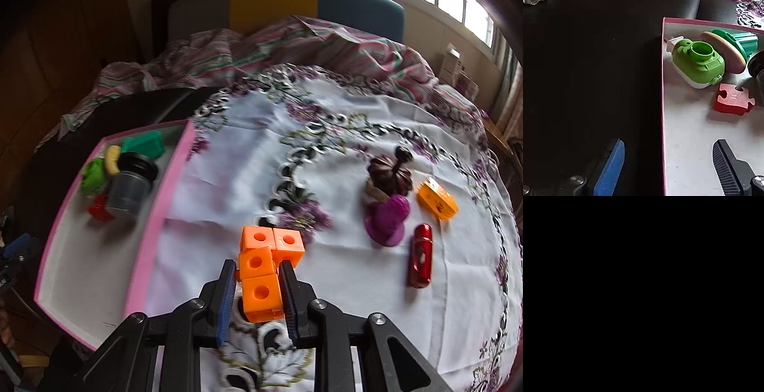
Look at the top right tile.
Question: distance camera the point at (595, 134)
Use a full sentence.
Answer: The camera depth at the point at (595, 134) is 0.196 m.

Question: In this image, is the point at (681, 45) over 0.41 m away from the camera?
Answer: nope

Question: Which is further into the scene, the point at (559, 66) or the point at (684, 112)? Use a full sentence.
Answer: Comparing the point at (559, 66) with the point at (684, 112), the object at greater depth is the point at (559, 66).

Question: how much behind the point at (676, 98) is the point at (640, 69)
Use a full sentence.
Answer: The range offset of the point at (640, 69) beyond the point at (676, 98) is 0.040 m.

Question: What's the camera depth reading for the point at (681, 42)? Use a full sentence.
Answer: The distance from the camera to the point at (681, 42) comes out to 0.225 m.

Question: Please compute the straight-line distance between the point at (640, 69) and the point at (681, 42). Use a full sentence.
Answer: The straight-line distance between the point at (640, 69) and the point at (681, 42) is 0.064 m.

